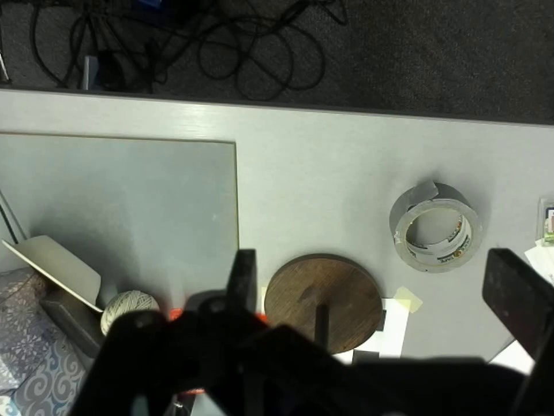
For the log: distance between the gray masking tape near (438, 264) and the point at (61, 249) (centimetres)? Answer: 48.0 cm
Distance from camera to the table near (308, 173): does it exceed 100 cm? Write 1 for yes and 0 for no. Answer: 0
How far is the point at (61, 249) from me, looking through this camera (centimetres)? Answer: 55.5 cm
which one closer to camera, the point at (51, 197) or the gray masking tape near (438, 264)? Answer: The gray masking tape near (438, 264)
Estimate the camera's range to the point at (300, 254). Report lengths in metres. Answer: 0.593 m
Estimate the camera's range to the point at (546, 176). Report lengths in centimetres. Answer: 50.3 cm
